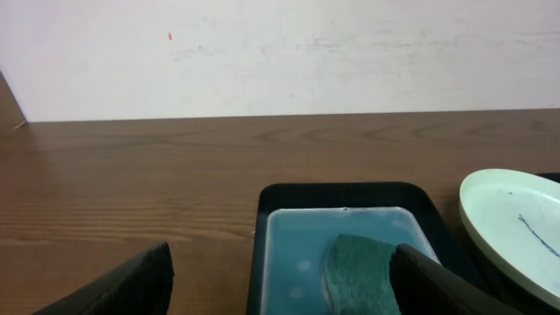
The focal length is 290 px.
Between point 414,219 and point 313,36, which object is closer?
point 414,219

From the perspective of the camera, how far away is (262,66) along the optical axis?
552mm

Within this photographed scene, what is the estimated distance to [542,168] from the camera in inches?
16.56

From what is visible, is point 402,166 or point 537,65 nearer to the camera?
point 402,166

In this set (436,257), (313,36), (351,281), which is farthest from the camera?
(313,36)

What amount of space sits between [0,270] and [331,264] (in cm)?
33.8

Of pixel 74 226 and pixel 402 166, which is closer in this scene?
pixel 74 226

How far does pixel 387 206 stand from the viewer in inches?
13.51

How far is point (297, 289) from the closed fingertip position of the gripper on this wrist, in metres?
0.19

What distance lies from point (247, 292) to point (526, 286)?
23.4 cm

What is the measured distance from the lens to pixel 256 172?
43.0 cm

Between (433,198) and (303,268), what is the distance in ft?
0.68

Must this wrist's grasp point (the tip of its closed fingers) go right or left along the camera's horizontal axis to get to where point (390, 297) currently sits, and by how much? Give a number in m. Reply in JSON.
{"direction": "right", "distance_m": 0.087}

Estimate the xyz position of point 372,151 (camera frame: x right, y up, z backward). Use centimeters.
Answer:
(15.0, 1.1, -47.5)

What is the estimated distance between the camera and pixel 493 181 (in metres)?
0.34

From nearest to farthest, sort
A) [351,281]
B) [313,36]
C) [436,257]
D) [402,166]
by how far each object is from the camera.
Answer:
[351,281], [436,257], [402,166], [313,36]

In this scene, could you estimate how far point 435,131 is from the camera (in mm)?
531

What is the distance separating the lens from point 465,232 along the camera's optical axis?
31.1 centimetres

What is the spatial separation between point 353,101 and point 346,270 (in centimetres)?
41.5

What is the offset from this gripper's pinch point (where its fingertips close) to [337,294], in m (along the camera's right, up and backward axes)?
(0.047, -0.080, -0.141)

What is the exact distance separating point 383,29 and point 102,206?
0.54m

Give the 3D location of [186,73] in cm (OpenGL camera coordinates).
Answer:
(-18.7, 16.7, -55.6)

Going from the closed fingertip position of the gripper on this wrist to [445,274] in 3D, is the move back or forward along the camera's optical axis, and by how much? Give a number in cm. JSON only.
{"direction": "back", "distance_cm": 2.4}

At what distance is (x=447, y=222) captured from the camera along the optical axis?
1.093 ft

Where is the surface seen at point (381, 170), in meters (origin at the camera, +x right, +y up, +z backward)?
(0.149, -0.018, -0.429)

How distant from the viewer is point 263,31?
1.711 feet

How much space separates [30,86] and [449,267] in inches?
30.26
